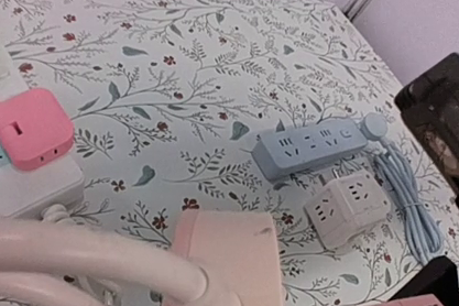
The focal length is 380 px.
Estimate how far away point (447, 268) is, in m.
0.135
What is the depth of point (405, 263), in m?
0.424
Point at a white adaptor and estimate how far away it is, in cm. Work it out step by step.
Pixel: (350, 204)
Opposite edges: (329, 181), (362, 231)
Span in the image = sqrt((362 - 329)^2 + (231 - 181)^2) = 60 px
Actual span ≈ 6.0 cm
Depth = focal length * actual span / span in the image = 380 * 6.0 / 60 = 38.0 cm
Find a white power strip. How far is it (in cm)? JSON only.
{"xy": [13, 193], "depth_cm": 25.4}
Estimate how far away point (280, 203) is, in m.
0.390
